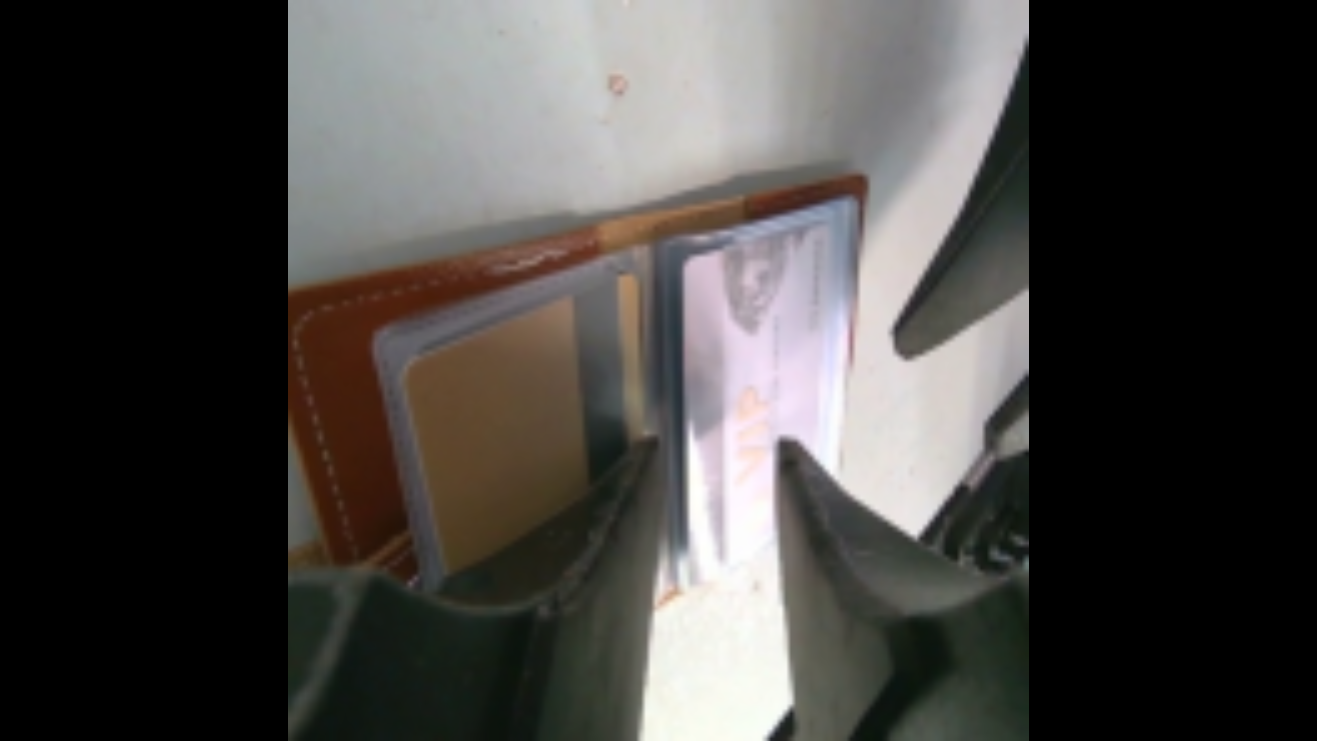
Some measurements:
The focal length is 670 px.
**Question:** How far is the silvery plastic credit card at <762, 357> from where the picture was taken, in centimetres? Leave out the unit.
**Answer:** 16.6

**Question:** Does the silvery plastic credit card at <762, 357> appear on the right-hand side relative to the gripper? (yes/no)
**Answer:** yes

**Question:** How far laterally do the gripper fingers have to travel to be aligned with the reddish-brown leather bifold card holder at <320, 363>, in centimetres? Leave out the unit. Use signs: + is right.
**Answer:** -5.6

